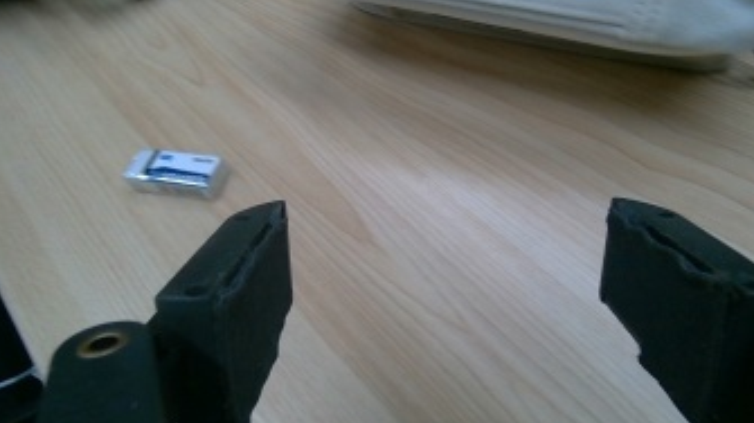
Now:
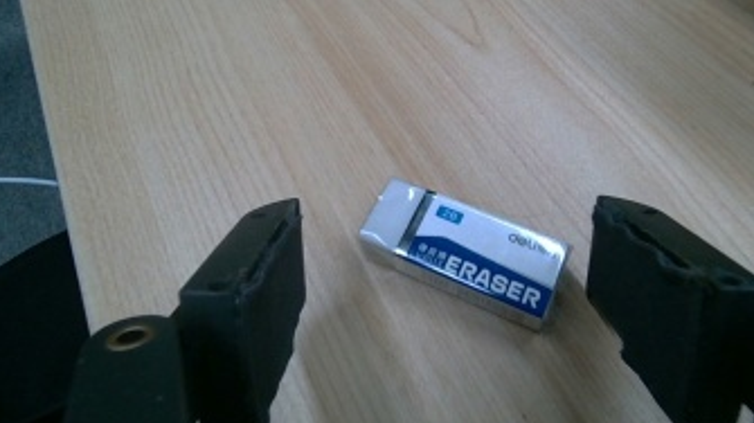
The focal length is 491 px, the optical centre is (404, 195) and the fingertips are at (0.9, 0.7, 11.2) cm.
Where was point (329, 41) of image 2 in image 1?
[117, 97]
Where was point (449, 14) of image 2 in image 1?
[186, 71]
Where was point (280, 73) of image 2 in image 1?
[89, 118]
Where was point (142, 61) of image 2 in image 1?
[3, 129]
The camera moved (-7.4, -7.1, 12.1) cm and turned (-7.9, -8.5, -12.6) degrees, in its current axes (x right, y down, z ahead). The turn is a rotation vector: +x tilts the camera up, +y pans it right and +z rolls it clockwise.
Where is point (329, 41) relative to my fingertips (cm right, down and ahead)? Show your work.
In image 1: (117, 97)
Lens distortion: small
Corrected for the turn = (117, 97) rotated by (7.9, 8.5, 12.6) degrees = (231, -18)
Shift in x = 231 - 329 = -98 px
Pixels from centre = 231 - 404 = -173 px
Depth = (focal length * move right - pixels from centre * move ahead) / shift = (491 * (-7.4) - (-173) * 12.1) / (-98) = (-3633.4 - (-2093.3)) / (-98) = -1540.1 / (-98) = 15.7 cm
Right of the camera = (x - centre x) * depth / focal length = (329 - 404) * 15.7 / 491 = -2.4 cm
Down from the camera = (y - centre y) * depth / focal length = (41 - 195) * 15.7 / 491 = -4.9 cm
Offset = (right, down, depth) - fingertips = (-2.4, -4.9, 15.7) - (0.9, 0.7, 11.2) = (-3.3, -5.6, 4.5) cm
Between the fingers? no
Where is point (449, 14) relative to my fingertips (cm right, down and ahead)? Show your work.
In image 1: (186, 71)
Lens distortion: small
Corrected for the turn = (186, 71) rotated by (7.9, 8.5, 12.6) degrees = (298, -33)
Shift in x = 298 - 449 = -151 px
Pixels from centre = 298 - 404 = -106 px
Depth = (focal length * move right - pixels from centre * move ahead) / shift = (491 * (-7.4) - (-106) * 12.1) / (-151) = (-3633.4 - (-1282.6)) / (-151) = -2350.8 / (-151) = 15.6 cm
Right of the camera = (x - centre x) * depth / focal length = (449 - 404) * 15.6 / 491 = 1.4 cm
Down from the camera = (y - centre y) * depth / focal length = (14 - 195) * 15.6 / 491 = -5.8 cm
Offset = (right, down, depth) - fingertips = (1.4, -5.8, 15.6) - (0.9, 0.7, 11.2) = (0.5, -6.5, 4.4) cm
Between the fingers? no
